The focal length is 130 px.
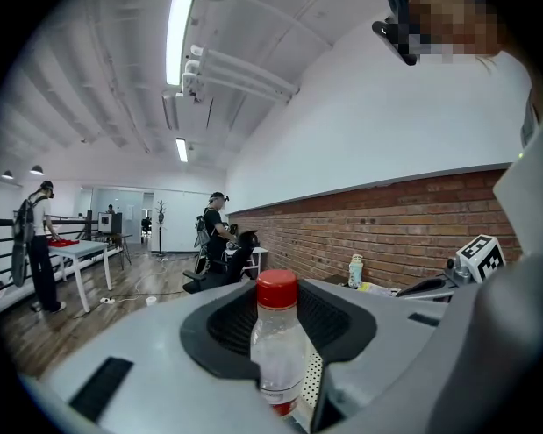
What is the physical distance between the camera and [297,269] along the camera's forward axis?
1.392 metres

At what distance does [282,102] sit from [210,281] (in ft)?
7.931

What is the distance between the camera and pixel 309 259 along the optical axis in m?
1.261

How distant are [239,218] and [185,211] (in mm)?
2171

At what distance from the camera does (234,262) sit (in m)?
1.129

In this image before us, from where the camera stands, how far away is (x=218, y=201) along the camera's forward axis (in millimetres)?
1885

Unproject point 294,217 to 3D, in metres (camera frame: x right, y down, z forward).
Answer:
(0.261, 0.000, 1.500)

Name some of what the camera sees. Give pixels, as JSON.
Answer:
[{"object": "bottle", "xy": [277, 345]}]

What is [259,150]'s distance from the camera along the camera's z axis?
218.5 cm

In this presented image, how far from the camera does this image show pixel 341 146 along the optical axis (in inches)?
33.28

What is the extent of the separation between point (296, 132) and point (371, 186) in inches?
38.92

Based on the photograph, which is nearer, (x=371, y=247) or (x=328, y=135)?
(x=371, y=247)

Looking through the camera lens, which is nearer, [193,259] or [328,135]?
[328,135]

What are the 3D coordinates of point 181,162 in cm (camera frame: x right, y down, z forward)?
(-314.8, -188.7, 392.3)

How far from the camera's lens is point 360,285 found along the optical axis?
0.710 meters

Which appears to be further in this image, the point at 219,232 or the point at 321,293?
the point at 219,232

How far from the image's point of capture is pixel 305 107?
1169 millimetres

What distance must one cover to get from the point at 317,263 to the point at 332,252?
0.202m
